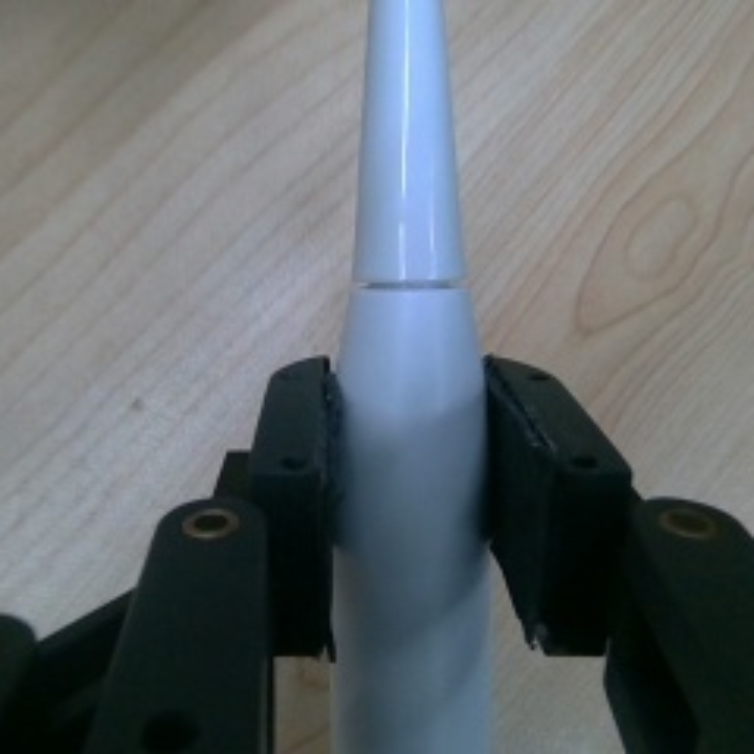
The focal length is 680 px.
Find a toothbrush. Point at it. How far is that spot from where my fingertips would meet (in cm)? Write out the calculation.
Where the fingertips would meet: pixel (394, 422), depth ~ 11.4 cm
Toothbrush: pixel (413, 557), depth ~ 9.3 cm
Forward = object depth - fingertip depth = 9.3 - 11.4 = -2.1 cm
Right of the fingertips ~ 0.1 cm
Down from the fingertips ~ 1.7 cm
Straight-line distance = sqrt(forward**2 + right**2 + down**2) = sqrt((-2.1)**2 + 0.1**2 + 1.7**2) = 2.7 cm
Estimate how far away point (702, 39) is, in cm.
17.2
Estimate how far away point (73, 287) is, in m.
0.150
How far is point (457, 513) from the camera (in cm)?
9.4
